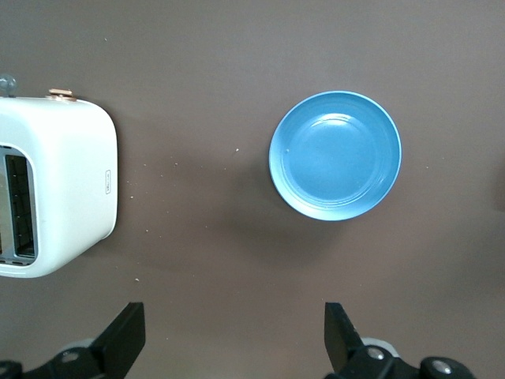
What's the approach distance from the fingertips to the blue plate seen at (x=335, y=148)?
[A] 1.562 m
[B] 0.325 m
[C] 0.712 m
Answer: [B] 0.325 m
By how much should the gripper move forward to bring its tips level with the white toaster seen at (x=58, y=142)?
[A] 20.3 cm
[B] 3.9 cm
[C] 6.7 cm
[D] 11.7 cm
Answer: [A] 20.3 cm
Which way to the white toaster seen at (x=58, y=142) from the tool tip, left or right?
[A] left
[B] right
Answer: [A] left
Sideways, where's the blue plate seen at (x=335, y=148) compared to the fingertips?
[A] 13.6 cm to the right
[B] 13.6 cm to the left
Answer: [A] 13.6 cm to the right
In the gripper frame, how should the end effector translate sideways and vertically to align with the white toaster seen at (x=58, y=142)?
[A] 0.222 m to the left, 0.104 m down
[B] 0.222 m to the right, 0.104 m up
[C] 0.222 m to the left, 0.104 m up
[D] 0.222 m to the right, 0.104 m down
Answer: [C] 0.222 m to the left, 0.104 m up
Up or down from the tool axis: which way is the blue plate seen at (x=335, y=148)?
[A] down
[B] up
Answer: [B] up
